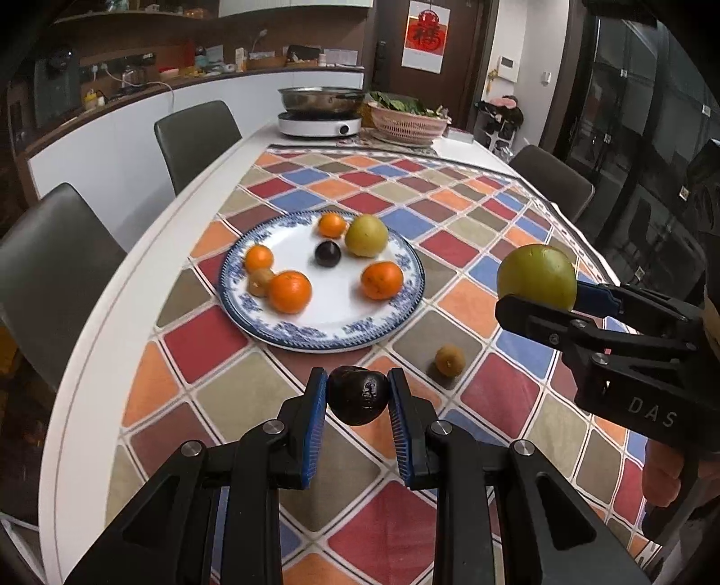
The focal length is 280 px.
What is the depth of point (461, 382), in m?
0.221
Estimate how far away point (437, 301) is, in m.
0.284
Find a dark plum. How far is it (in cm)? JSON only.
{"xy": [357, 395], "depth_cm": 10.2}
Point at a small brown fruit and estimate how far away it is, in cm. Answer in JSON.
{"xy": [259, 282], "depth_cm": 24.8}
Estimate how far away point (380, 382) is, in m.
0.109
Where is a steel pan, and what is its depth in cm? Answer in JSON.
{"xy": [319, 114], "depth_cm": 62.2}
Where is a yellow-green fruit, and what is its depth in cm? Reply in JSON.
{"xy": [366, 234], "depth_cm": 28.6}
